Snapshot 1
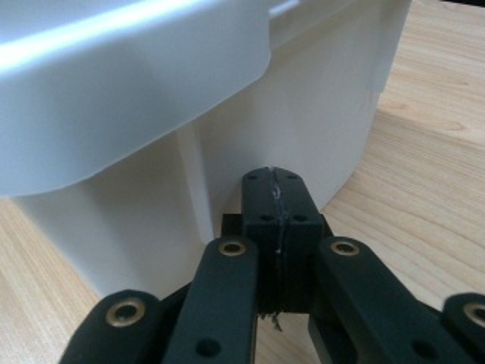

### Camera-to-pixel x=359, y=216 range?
18.4 cm

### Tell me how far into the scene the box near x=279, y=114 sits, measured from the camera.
9.2 cm

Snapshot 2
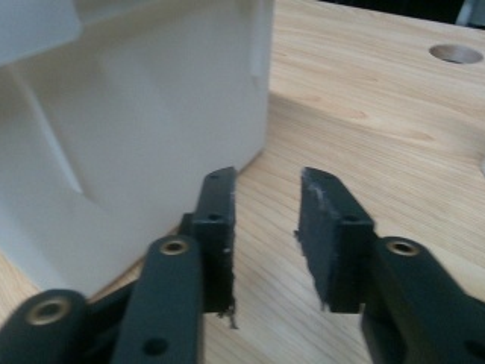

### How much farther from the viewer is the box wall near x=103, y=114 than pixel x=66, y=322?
5.8 cm

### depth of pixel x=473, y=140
23.8 cm

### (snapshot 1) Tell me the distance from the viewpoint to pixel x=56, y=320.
15.0 cm

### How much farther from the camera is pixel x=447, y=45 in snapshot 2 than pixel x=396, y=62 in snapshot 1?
5.6 cm

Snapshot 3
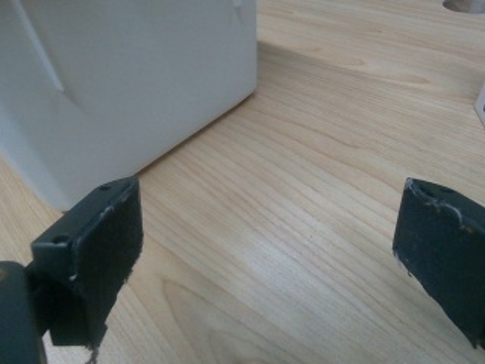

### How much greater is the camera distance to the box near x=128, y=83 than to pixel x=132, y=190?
6.5 cm

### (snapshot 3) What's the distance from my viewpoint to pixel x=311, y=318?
12.8 cm

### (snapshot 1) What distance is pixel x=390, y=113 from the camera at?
25.0 cm

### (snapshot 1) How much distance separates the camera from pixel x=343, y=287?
6.1 cm

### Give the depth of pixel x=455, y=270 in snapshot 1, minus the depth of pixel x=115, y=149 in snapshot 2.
3.6 cm

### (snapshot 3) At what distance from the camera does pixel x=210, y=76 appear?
19.1 cm

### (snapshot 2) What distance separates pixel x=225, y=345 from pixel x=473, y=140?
22.3 cm

